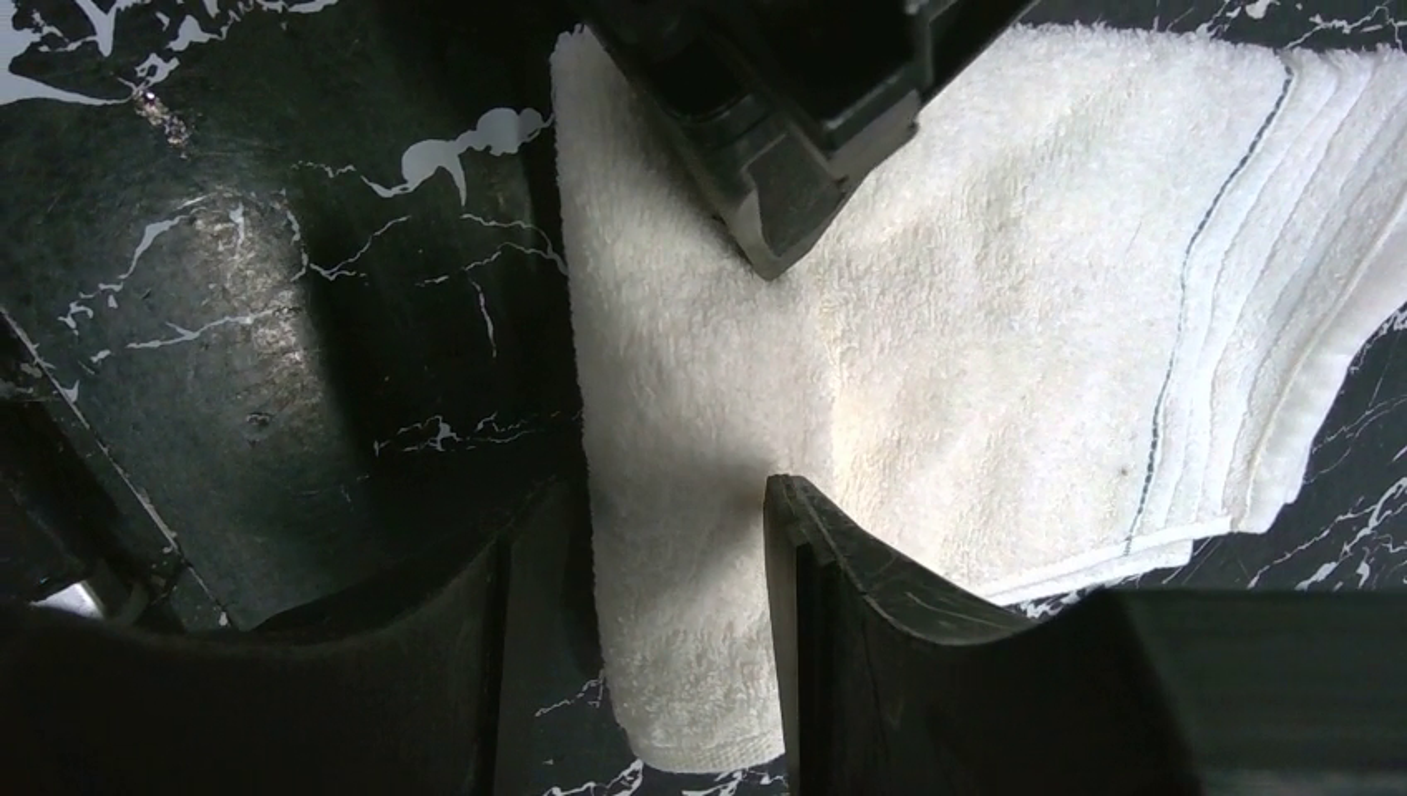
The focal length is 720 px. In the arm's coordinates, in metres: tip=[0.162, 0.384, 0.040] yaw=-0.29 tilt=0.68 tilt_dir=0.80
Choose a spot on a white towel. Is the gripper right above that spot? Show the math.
White towel: pixel (1037, 365)
Spot straight below the gripper: (655, 477)
Gap right in the picture ≈ 0.105 m
Gap up in the picture ≈ 0.017 m
Picture right, in the arm's axes = (cos(yaw), sin(yaw)) = (cos(-0.29), sin(-0.29)) = (0.958, -0.286)
Picture up, in the arm's axes = (-sin(yaw), cos(yaw)) = (0.286, 0.958)
Move = gap right · picture right + gap up · picture up = 0.105 · (0.958, -0.286) + 0.017 · (0.286, 0.958) = (0.105, -0.014) m
Goal = tip + move = (0.162, 0.384) + (0.105, -0.014) = (0.267, 0.370) m
Length of the move = √(0.105² + (-0.014)²) = 0.106 m
Lined up (within 0.02 m)? 0.106 ≥ 0.02, so no
